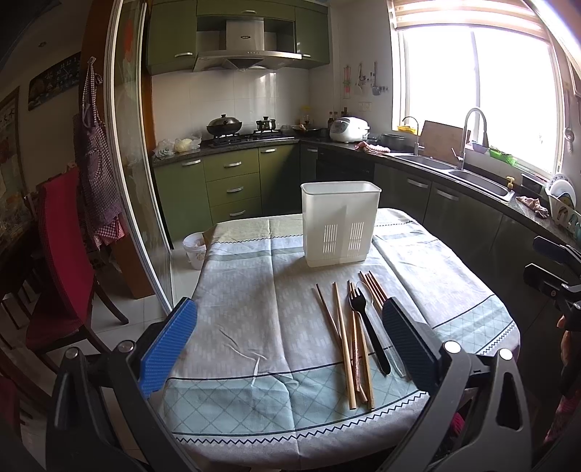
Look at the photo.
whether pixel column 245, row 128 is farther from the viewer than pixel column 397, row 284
yes
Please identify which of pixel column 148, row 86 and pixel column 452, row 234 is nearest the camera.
pixel column 452, row 234
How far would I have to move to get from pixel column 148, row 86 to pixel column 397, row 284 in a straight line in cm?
225.2 cm
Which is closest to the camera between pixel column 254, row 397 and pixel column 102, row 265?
pixel column 254, row 397
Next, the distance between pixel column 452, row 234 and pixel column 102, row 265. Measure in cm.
257.1 cm
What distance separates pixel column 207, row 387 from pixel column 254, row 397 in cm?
6.2 cm
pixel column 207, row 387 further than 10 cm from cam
yes
